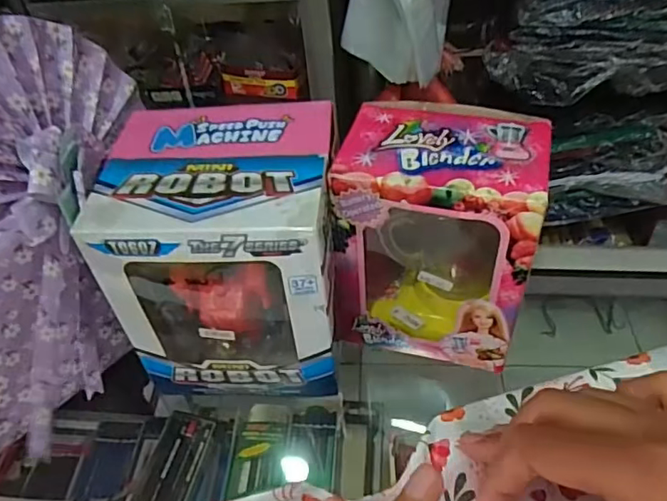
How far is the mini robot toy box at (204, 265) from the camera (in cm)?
34.2
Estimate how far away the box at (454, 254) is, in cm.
34.0
